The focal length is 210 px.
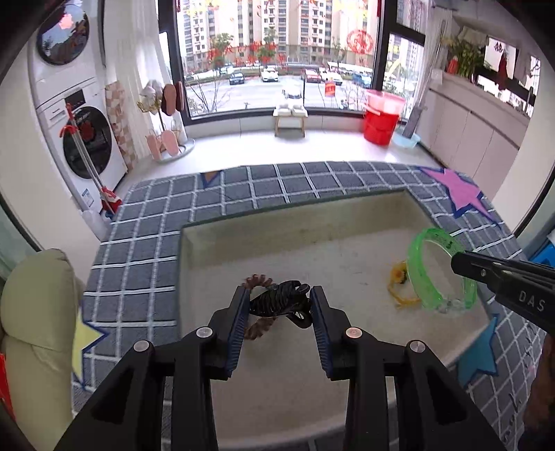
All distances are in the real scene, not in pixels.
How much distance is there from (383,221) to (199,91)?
1909 mm

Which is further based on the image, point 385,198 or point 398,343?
point 385,198

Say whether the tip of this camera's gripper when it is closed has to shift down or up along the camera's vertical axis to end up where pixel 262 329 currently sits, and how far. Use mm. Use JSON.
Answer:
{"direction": "down", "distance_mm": 40}

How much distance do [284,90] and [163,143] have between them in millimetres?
1098

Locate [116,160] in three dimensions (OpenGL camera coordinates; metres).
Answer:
(-1.239, 0.579, -1.191)

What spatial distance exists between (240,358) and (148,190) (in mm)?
300

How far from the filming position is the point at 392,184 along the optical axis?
1.031ft

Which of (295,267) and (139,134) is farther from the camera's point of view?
(139,134)

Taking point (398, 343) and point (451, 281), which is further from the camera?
point (451, 281)

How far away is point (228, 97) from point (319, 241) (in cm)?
185.1

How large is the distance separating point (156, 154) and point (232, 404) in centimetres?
175.3

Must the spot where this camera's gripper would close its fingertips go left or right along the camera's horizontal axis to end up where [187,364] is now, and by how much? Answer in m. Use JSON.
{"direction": "left", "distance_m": 0.029}

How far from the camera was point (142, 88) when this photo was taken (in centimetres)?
106.5

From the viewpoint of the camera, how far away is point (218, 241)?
22.6 centimetres

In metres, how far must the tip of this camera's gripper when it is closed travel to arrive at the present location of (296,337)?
0.064

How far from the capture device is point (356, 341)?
6.7 cm

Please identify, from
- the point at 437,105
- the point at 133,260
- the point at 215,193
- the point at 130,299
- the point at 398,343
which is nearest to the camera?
the point at 398,343

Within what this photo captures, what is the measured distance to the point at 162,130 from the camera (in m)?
1.366

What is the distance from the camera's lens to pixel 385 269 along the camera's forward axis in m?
0.211

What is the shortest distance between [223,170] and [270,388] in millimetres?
308

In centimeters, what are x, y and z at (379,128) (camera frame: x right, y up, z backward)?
(83.6, 91.2, -149.5)

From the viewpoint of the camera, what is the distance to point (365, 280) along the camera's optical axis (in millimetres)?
202

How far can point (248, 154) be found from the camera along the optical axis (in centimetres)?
144.6

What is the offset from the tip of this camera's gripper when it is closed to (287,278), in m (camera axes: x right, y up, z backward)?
(0.007, -0.005, -0.075)

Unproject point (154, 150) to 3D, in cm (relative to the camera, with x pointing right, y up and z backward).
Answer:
(-97.7, 67.5, -136.3)

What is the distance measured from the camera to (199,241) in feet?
0.729

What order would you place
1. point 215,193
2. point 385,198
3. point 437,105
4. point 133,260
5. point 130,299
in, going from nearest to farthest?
point 130,299
point 133,260
point 385,198
point 215,193
point 437,105
